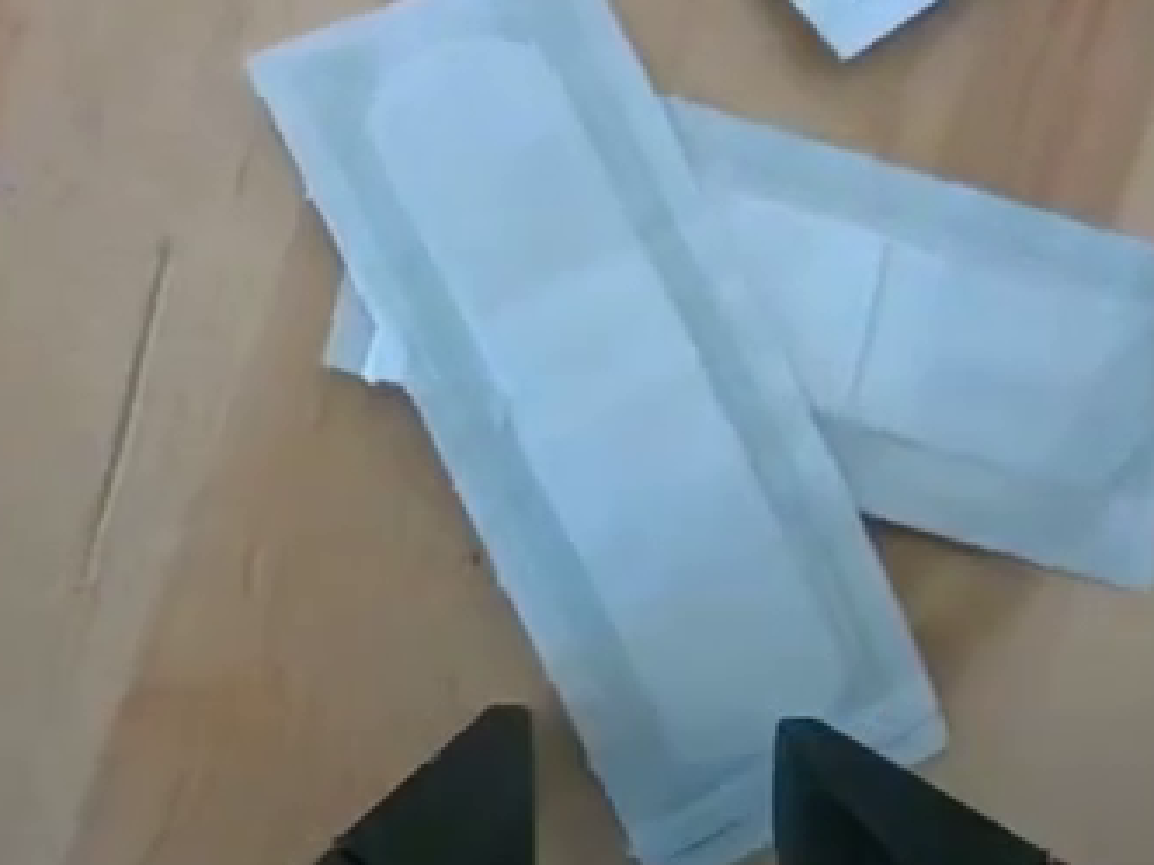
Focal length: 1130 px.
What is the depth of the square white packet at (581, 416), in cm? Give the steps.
True span ≈ 3.3 cm
Edge pixels: (457, 478), (763, 328)
Apparent span = sqrt((763 - 457)^2 + (478 - 328)^2) = 341 px
Depth = focal length * true span / apparent span = 1130 * 3.3 / 341 = 10.9 cm
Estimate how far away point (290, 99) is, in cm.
10.4
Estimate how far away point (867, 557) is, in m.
0.11
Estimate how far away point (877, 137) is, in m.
0.11
